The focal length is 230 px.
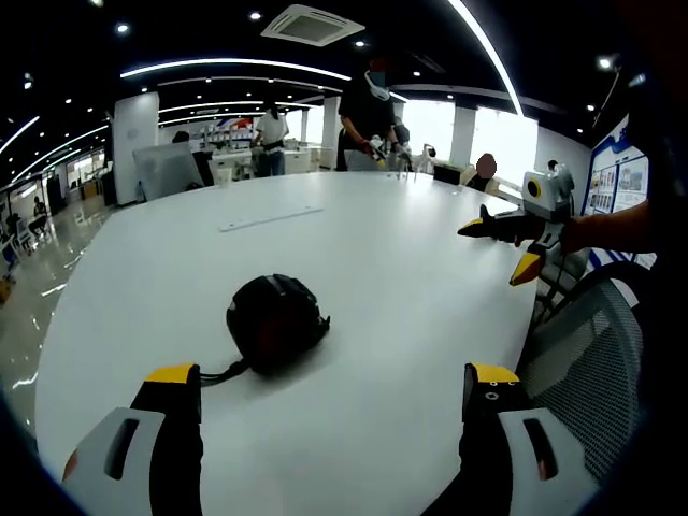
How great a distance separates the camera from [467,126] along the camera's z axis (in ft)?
13.89

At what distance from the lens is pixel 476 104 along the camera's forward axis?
3.76 meters

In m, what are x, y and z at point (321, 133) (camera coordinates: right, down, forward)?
(-0.531, -3.816, 5.956)

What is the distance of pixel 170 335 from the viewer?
215 millimetres

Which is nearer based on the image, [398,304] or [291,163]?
[398,304]

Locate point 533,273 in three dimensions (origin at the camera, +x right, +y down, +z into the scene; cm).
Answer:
(23.5, 1.3, 20.1)

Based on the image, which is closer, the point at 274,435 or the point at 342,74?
the point at 274,435

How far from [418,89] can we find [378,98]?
479.0 centimetres

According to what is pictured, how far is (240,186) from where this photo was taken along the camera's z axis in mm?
903

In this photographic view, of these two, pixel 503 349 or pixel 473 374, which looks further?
pixel 503 349

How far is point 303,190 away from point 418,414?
0.83m

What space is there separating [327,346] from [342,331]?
0.03 metres

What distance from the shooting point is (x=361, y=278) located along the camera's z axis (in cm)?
36.0

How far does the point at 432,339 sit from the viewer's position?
254 mm

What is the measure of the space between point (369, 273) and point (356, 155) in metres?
1.32

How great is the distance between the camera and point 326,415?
170mm

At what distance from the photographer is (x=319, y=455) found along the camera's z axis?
0.14 metres
